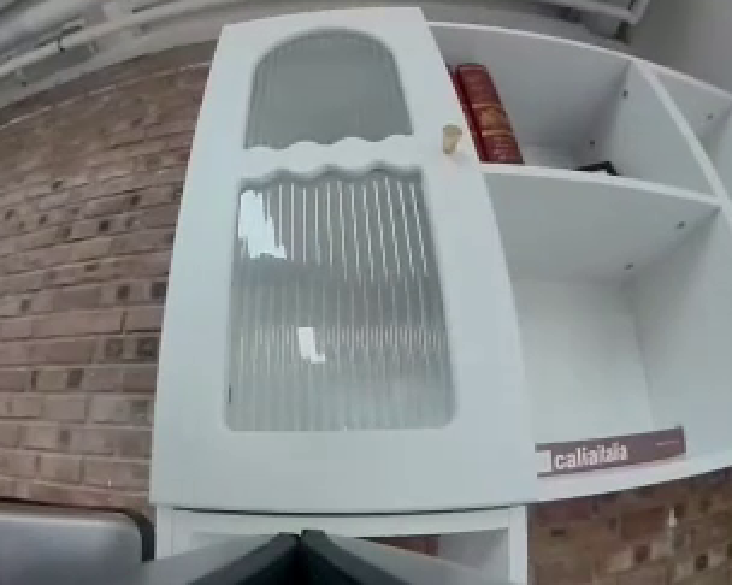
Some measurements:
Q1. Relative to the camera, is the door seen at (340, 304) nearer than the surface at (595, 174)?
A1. Yes

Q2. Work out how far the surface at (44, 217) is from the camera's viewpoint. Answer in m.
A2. 0.723 m

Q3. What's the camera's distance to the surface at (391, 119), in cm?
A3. 39.1 cm

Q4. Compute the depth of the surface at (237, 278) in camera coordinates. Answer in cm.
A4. 30.6 cm

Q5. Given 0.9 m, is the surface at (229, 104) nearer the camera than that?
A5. Yes

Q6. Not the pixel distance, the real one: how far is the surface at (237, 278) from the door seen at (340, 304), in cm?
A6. 9.4 cm

